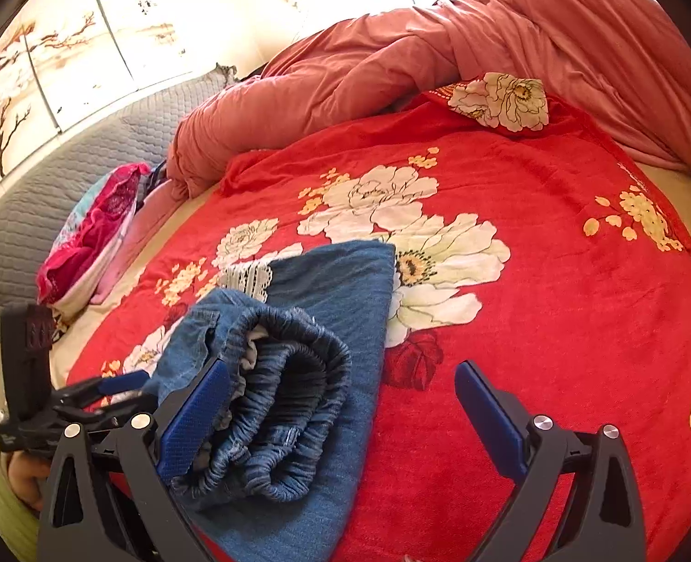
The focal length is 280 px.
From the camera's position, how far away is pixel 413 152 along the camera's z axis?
14.95 inches

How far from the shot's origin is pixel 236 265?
9.53 inches

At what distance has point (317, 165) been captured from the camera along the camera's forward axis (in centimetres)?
48.6

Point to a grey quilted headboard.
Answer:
(45, 202)

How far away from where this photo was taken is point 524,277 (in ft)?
0.556

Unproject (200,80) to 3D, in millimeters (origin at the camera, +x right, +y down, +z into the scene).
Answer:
(-971, -1355, 1361)

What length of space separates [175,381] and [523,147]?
420 mm

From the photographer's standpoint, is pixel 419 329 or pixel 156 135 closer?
pixel 419 329

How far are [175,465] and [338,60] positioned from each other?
0.711 m

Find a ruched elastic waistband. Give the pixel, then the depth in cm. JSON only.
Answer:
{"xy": [279, 414], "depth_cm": 12.6}

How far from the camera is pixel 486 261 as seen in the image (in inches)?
7.69

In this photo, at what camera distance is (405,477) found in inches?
4.22

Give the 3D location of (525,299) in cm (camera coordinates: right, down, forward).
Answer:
(11.7, 1.2, 15.7)

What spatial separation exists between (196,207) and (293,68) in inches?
18.47

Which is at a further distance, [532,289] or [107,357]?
[107,357]

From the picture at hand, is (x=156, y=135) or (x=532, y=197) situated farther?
(x=156, y=135)

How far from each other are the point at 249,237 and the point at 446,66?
445 mm

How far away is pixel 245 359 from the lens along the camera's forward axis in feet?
0.415

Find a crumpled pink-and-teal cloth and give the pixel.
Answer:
(96, 229)

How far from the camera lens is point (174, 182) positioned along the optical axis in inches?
34.22
